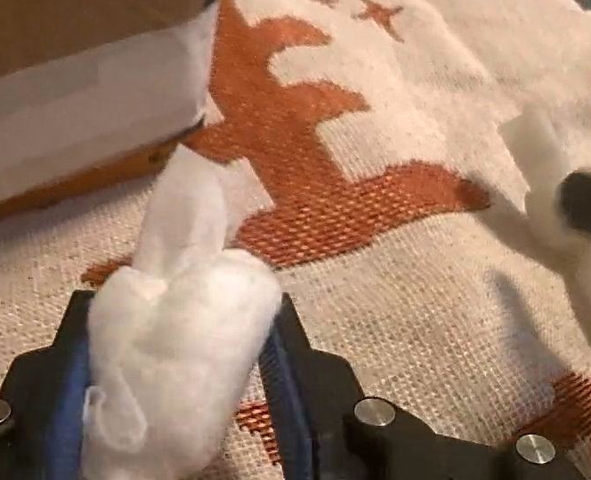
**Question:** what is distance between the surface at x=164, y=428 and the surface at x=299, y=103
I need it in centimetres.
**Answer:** Approximately 14.0 centimetres.

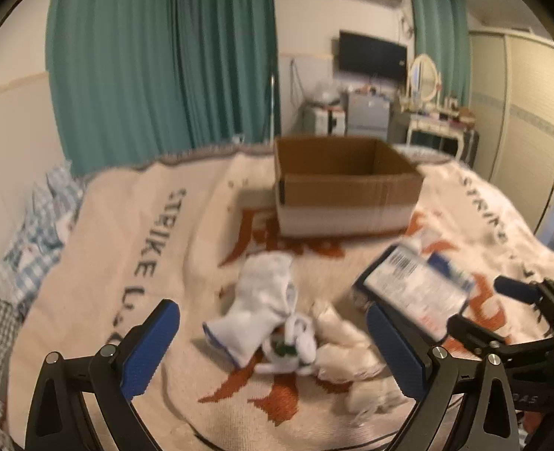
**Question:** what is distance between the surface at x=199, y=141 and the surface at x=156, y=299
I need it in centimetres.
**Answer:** Approximately 214.2 centimetres.

